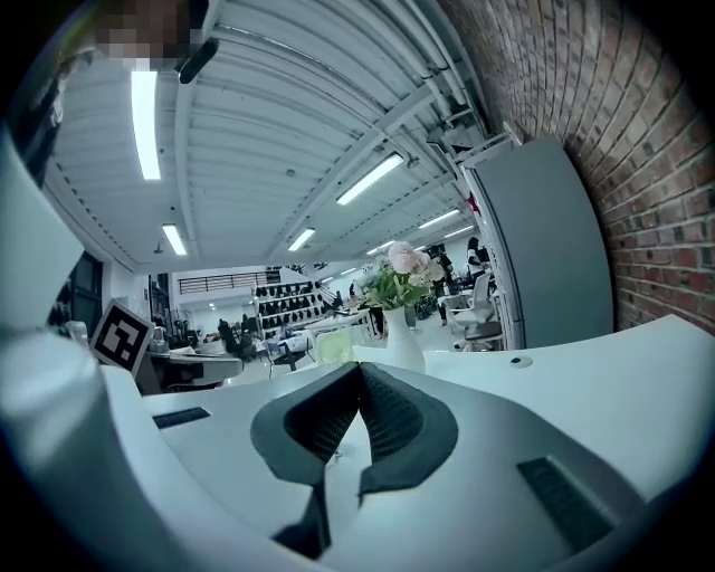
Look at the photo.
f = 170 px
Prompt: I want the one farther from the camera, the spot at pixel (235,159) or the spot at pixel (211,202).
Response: The spot at pixel (211,202).

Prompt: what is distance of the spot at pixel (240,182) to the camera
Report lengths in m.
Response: Approximately 1.95 metres.

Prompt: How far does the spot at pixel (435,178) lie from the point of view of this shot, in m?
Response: Approximately 2.86 metres.

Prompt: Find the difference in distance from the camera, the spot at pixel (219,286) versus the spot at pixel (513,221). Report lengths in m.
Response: Approximately 2.88 metres.

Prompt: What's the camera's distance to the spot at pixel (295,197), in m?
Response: Approximately 2.73 metres.

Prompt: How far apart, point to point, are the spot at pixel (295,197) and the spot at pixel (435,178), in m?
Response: Approximately 2.66 metres.

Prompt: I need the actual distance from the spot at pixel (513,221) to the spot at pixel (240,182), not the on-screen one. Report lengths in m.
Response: Approximately 3.01 metres.

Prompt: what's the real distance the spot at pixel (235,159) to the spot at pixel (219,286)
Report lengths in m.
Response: Approximately 3.19 metres.

